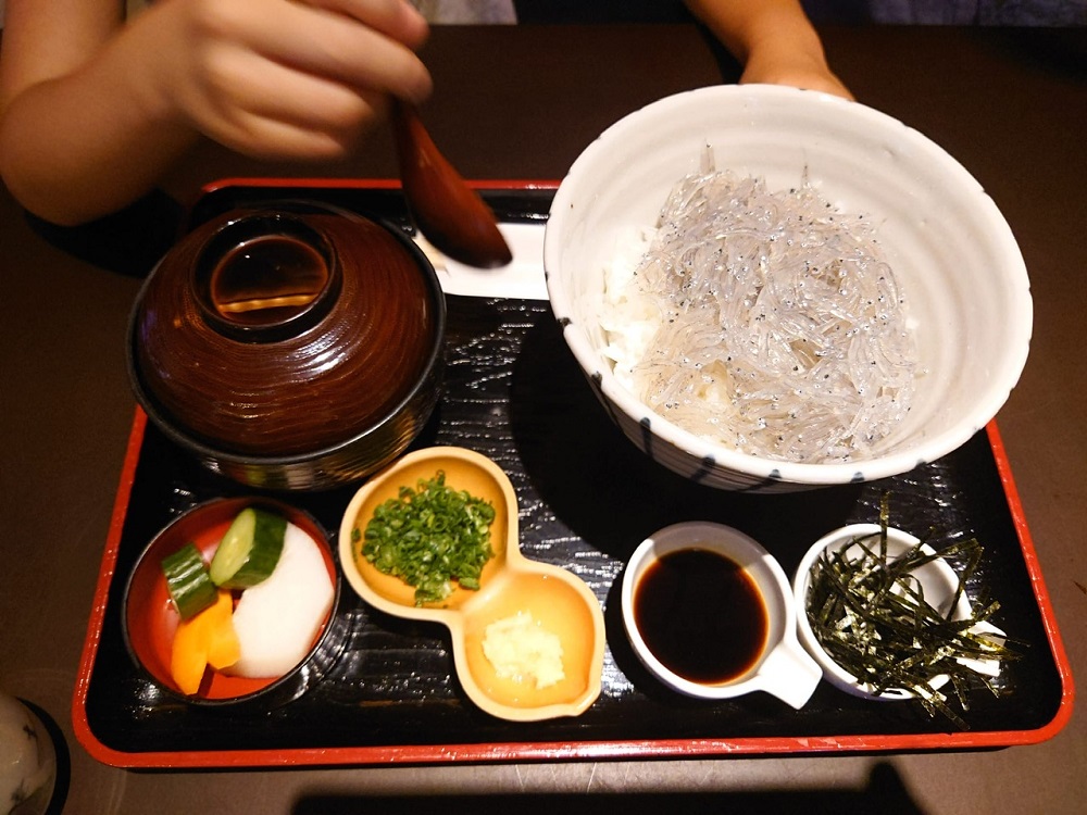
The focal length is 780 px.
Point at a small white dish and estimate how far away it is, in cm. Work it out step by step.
Location: (932, 589)
Edges: (795, 578), (999, 635)
Size in pixels = √((999 - 795)² + (635 - 578)²) = 212 px
Real size ≈ 8.0 cm
Depth = focal length · real size / size in pixels = 780 · 8.0 / 212 = 29.4 cm
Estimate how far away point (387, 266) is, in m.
0.29
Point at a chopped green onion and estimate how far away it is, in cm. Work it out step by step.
Location: (429, 538)
Edges: (352, 539), (489, 537)
Size in pixels = √((489 - 352)² + (539 - 537)²) = 137 px
Real size ≈ 5.4 cm
Depth = focal length · real size / size in pixels = 780 · 5.4 / 137 = 30.7 cm
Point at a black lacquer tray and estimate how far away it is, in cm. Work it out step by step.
Location: (567, 531)
Edges: (103, 562), (1039, 585)
Size in pixels = √((1039 - 103)² + (585 - 562)²) = 936 px
Real size ≈ 36.8 cm
Depth = focal length · real size / size in pixels = 780 · 36.8 / 936 = 30.7 cm
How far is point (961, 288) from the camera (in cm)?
28.5
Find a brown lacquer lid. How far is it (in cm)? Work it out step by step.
Location: (284, 329)
Edges: (134, 360), (434, 301)
Size in pixels = √((434 - 134)² + (360 - 301)²) = 306 px
Real size ≈ 10.6 cm
Depth = focal length · real size / size in pixels = 780 · 10.6 / 306 = 27.0 cm
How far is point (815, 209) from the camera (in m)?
0.31
